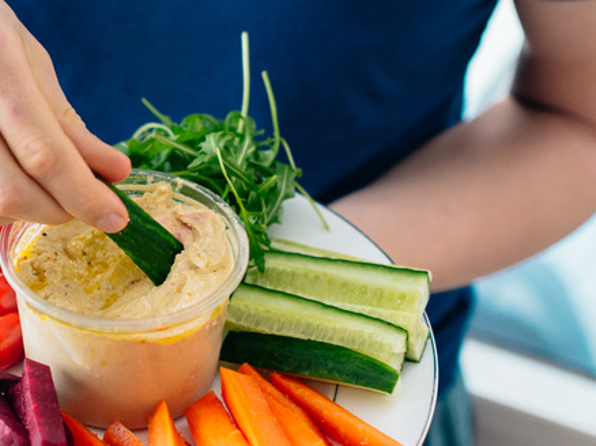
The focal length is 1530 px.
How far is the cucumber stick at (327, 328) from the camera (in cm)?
67.1
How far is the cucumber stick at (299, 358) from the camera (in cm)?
65.8
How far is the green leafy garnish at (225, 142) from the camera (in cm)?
72.5
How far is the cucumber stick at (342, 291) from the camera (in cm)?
68.5
